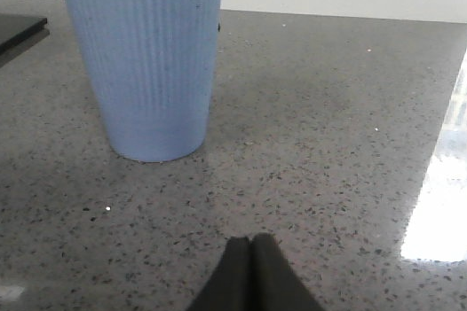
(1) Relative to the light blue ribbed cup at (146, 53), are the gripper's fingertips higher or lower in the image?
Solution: lower
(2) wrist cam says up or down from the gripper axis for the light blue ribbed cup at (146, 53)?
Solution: up
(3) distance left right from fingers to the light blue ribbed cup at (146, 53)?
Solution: left 2.0 inches
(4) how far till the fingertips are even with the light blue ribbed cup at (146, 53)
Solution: 4.2 inches
